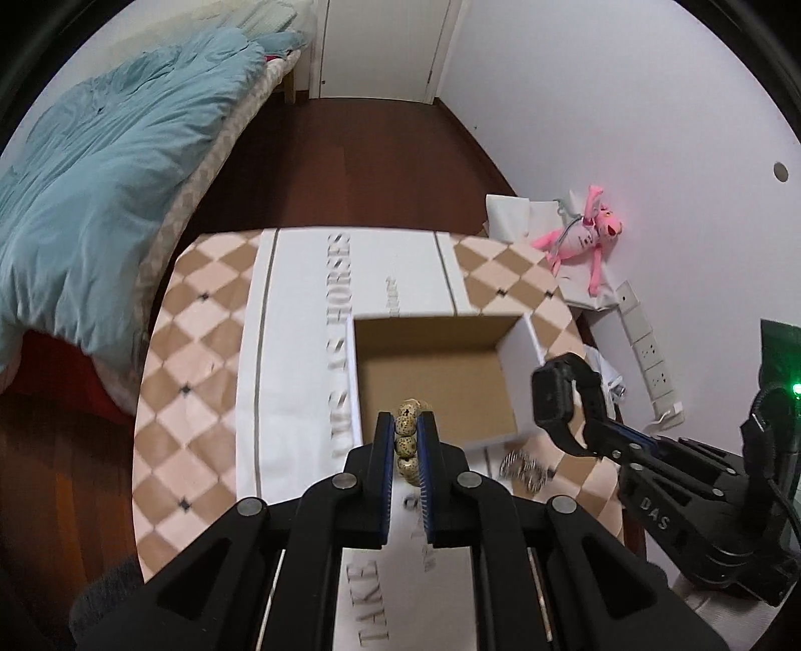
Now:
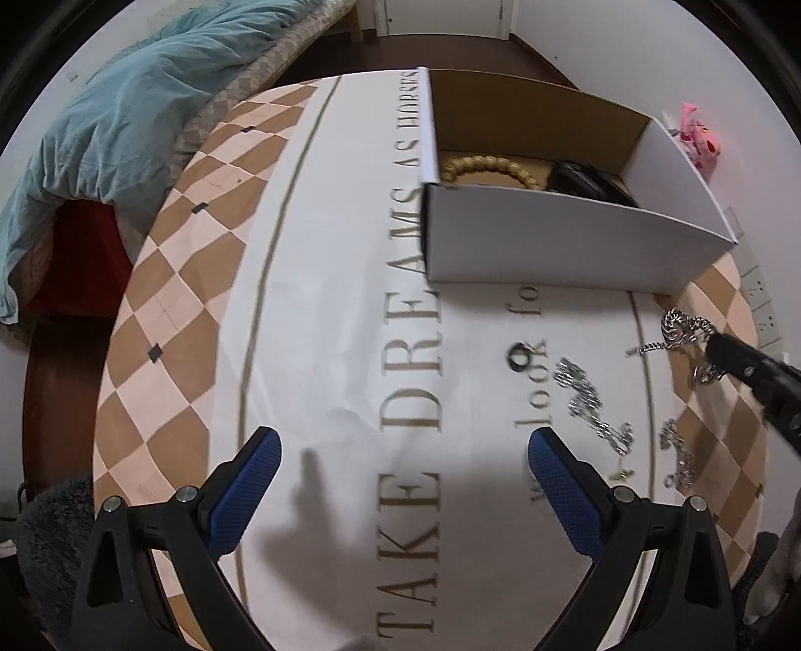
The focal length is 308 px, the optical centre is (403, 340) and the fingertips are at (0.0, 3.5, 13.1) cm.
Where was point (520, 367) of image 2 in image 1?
[411, 507]
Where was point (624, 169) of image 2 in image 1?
[499, 343]
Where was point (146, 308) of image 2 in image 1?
[163, 469]
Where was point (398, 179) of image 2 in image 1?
[332, 384]
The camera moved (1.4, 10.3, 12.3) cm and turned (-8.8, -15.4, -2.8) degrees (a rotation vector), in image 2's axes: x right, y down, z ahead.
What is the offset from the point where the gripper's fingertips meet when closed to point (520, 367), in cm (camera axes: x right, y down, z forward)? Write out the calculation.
In image 1: (411, 507)
Lens distortion: too large to triangulate
Depth by eye ≈ 14.3 cm
Right of the camera ≈ 5.8 cm
Down from the camera ≈ 1.3 cm
From the fingertips = (right, down, depth) − fingertips = (5.8, 1.3, 14.3) − (0.0, 3.5, 13.1) = (5.8, -2.2, 1.2) cm
Would closing now pinch that exact spot? no
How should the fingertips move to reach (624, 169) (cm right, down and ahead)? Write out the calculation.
In image 1: (499, 343)
Lens distortion: too large to triangulate
Depth by eye ≈ 17.5 cm
Right of the camera ≈ 18.3 cm
Down from the camera ≈ -14.1 cm
From the fingertips = (right, down, depth) − fingertips = (18.3, -14.1, 17.5) − (0.0, 3.5, 13.1) = (18.3, -17.6, 4.4) cm
Would closing now pinch that exact spot? no
